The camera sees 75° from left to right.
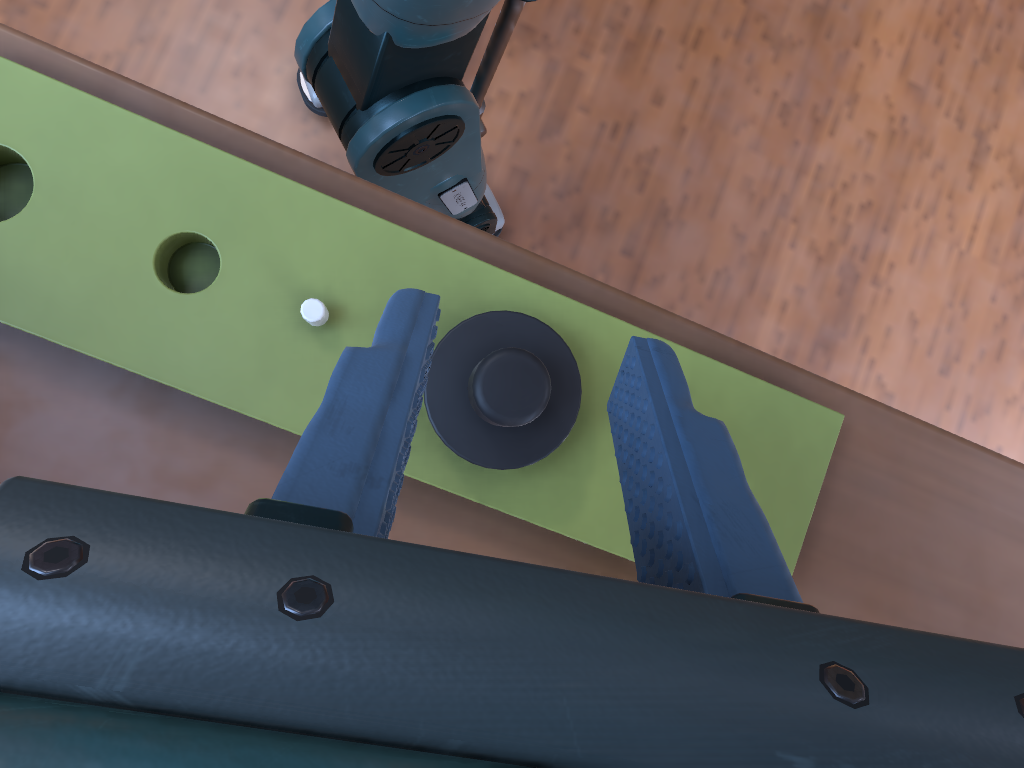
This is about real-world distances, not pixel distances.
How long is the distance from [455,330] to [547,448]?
0.159 feet

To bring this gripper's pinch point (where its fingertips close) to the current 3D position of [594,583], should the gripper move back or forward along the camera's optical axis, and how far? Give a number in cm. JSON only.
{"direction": "back", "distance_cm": 8.6}

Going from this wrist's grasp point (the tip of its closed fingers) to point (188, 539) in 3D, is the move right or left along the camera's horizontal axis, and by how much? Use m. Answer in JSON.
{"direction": "left", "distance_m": 0.033}

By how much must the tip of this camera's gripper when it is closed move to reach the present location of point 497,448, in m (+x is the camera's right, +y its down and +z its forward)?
(-0.008, 0.028, 0.061)

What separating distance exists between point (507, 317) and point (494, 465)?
0.158 feet

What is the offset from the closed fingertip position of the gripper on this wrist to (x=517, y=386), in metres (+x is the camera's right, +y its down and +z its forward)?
(-0.002, 0.008, 0.044)

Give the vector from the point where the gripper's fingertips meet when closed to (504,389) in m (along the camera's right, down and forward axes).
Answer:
(-0.006, 0.009, 0.044)

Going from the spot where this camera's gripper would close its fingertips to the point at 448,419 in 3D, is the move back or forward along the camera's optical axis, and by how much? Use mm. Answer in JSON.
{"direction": "forward", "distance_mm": 60}

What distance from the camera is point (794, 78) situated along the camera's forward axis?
108.4cm

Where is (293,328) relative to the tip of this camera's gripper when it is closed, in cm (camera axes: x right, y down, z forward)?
(-7.7, -1.1, 7.2)

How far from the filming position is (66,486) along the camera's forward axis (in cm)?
6.2

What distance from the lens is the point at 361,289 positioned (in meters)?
0.229

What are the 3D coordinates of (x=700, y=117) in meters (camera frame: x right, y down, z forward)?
(0.299, -0.423, 1.055)

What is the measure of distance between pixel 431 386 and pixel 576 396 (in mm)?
48

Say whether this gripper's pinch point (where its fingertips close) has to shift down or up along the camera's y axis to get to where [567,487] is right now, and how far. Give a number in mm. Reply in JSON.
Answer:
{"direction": "down", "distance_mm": 44}

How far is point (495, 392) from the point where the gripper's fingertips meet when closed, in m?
0.045

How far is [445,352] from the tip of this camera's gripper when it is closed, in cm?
6.6

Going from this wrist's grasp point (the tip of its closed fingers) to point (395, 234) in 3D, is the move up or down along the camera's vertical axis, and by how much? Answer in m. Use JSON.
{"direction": "up", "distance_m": 0.045}

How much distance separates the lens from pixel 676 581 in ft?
0.319

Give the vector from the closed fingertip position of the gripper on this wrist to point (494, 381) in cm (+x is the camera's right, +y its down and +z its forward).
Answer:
(-0.9, 0.7, 4.3)
